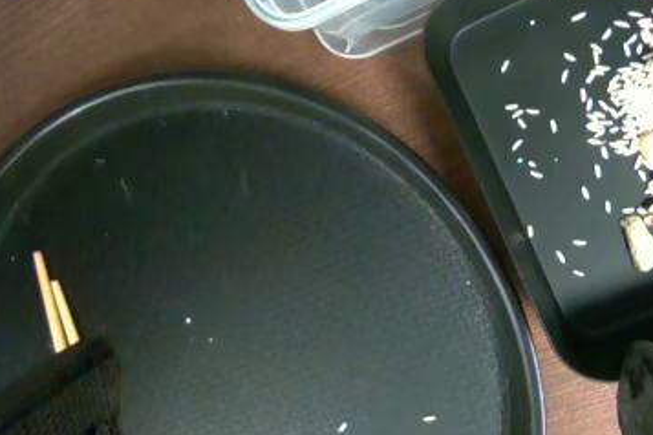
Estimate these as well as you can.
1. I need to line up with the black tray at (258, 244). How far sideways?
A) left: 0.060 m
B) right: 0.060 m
A
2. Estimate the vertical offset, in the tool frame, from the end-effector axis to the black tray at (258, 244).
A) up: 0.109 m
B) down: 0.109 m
B
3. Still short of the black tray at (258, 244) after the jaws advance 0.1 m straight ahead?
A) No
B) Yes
B
